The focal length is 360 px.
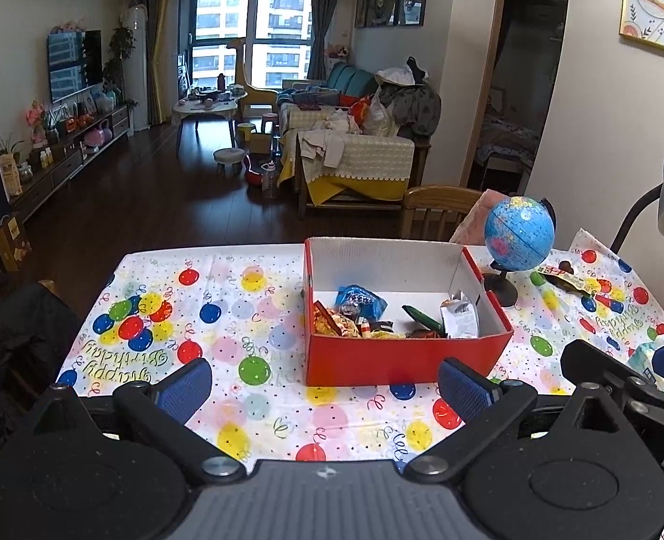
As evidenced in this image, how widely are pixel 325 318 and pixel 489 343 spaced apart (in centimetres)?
22.1

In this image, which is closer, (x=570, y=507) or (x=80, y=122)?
(x=570, y=507)

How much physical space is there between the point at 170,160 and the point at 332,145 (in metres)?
1.924

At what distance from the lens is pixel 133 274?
59.9 centimetres

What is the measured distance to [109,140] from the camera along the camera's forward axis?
3.092 meters

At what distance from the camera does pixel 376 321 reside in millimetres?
560

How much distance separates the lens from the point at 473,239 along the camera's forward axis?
3.431 ft

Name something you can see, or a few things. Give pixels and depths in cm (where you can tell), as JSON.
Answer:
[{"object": "dark jacket", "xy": [6, 340]}, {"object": "wooden chair", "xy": [441, 205], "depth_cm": 102.9}, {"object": "red cardboard box", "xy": [401, 361], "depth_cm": 43.5}, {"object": "balloon-print tablecloth", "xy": [244, 321], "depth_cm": 54.3}]

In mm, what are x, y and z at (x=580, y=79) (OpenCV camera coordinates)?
(860, -660, 873)

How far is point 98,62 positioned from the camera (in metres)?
2.855

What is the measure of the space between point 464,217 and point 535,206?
52.4cm

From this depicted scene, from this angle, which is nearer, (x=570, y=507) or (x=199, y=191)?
(x=570, y=507)

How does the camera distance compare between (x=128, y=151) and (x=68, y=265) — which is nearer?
(x=68, y=265)

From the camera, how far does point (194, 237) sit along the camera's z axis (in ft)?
6.768

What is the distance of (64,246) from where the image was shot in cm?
181.4

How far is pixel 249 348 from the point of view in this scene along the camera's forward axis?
0.500m

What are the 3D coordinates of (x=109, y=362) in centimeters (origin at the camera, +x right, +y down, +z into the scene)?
(-32.7, 13.5, 43.6)

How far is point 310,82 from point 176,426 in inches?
187.63
